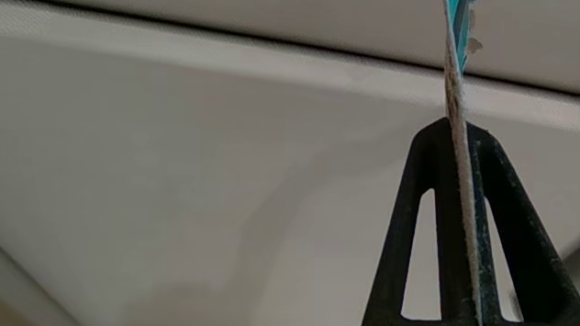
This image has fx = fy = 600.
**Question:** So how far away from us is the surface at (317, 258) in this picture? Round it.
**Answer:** ~0.45 metres.

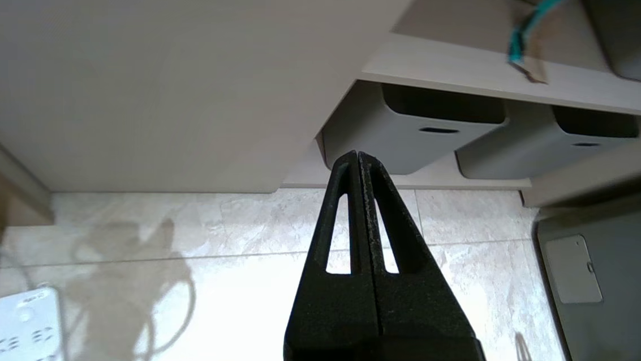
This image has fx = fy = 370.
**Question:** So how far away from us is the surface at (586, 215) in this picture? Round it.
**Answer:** ~0.89 metres.

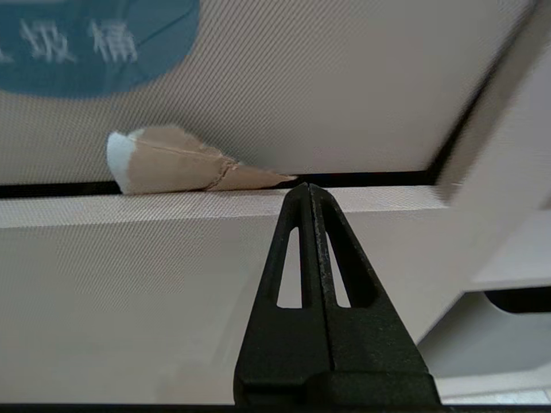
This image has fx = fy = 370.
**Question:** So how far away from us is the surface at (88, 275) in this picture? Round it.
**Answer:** ~0.18 metres.

